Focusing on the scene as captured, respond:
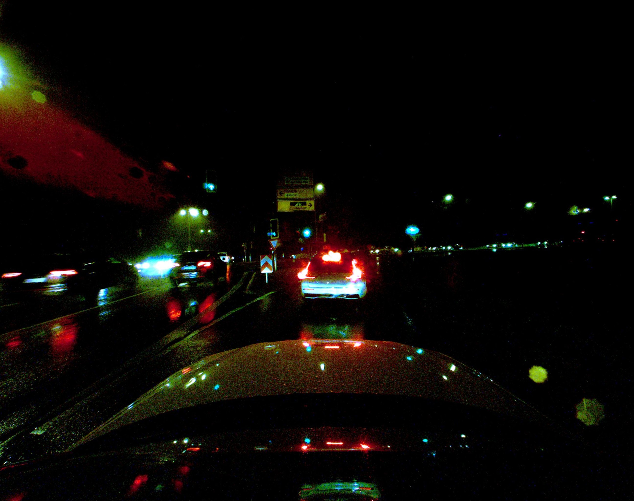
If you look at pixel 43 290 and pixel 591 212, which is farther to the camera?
pixel 591 212

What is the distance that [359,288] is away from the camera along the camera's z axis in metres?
6.04

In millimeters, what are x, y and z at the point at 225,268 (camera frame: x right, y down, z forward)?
(-5414, 1066, 13358)

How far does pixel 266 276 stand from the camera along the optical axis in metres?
12.7

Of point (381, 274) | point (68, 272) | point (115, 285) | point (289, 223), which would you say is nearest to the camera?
point (68, 272)

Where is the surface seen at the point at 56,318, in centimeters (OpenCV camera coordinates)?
(-630, 164, 565)

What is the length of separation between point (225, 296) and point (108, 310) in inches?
116

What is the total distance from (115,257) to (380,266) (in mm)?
15149

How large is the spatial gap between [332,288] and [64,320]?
6314 mm

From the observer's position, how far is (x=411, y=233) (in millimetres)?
19559

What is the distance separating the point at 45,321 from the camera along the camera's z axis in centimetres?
554

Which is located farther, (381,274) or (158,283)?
(381,274)

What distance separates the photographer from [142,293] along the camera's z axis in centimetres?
905

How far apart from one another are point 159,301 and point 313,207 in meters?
10.4

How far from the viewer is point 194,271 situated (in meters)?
9.66

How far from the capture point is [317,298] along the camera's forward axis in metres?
6.03

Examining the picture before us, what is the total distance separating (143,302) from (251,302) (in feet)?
11.5

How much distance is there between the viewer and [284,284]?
10130 mm

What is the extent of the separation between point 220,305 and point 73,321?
312cm

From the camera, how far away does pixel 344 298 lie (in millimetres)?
6282

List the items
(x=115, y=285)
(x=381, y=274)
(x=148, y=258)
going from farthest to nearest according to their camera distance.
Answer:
(x=381, y=274), (x=148, y=258), (x=115, y=285)

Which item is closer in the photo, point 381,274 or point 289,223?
point 381,274

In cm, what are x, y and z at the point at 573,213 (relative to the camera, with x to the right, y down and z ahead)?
(2559, -360, 2406)
